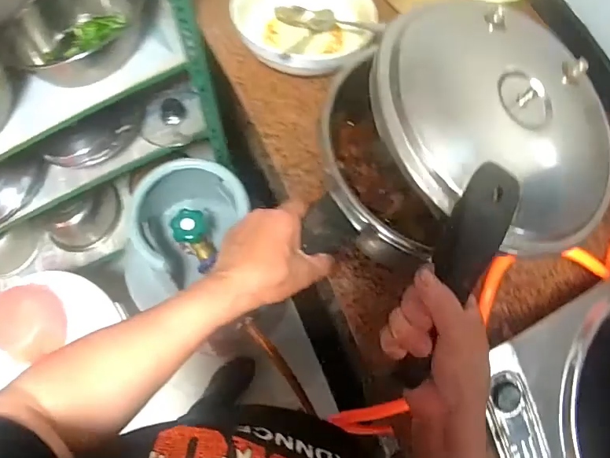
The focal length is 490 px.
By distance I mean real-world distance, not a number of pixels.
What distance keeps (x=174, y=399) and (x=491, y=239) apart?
1106 millimetres

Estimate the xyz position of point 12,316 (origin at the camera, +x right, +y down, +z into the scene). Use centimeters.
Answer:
(-60.5, 17.0, 86.8)

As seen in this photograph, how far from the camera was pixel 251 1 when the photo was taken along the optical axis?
648 mm

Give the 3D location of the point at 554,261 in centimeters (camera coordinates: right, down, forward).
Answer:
(35.2, 3.3, 61.8)

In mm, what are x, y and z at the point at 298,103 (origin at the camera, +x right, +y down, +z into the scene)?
(-6, -179, 679)

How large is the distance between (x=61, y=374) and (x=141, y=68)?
0.680 m

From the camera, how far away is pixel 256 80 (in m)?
0.676

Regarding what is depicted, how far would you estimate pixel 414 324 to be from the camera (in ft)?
1.102

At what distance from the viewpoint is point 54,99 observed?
2.578 feet

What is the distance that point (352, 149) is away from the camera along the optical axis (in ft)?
1.976

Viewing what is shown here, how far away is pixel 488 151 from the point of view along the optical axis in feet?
1.514

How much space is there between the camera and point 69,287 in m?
1.048

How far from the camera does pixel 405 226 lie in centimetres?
55.1

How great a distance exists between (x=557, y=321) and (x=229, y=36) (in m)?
0.585

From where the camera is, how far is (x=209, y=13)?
713mm
